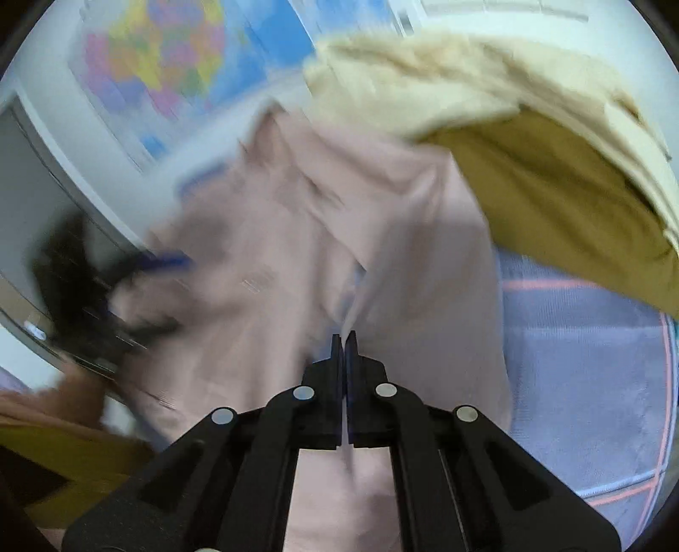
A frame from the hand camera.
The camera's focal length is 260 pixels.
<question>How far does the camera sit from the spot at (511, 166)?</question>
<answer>around 16.0 cm</answer>
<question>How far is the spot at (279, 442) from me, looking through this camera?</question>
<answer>around 5.6 cm</answer>
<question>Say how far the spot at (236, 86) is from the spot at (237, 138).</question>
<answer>around 12.5 cm</answer>
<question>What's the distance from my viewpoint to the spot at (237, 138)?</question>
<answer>around 46.1 cm</answer>
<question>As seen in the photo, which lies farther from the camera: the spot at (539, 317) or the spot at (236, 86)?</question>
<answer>the spot at (236, 86)</answer>
